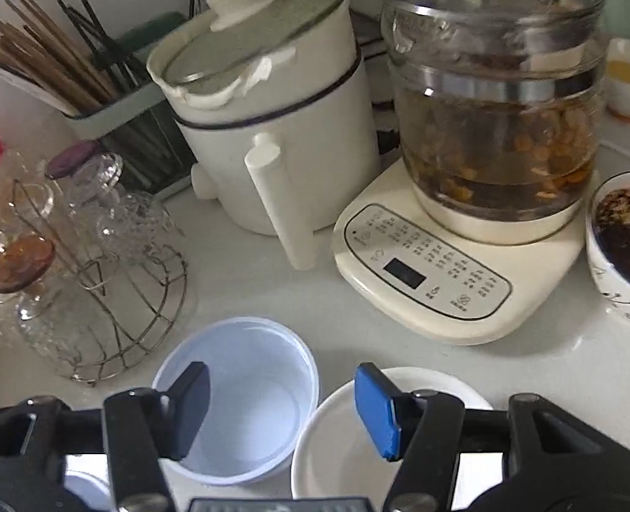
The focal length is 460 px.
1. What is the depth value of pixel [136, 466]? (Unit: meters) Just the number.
0.063
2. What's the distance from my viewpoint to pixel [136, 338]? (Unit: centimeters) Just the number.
37.5
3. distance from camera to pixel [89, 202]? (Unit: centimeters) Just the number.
33.5
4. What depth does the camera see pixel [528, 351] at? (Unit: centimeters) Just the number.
29.6
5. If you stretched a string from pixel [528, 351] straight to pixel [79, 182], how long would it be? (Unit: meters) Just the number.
0.373
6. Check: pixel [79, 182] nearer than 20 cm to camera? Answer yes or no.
No
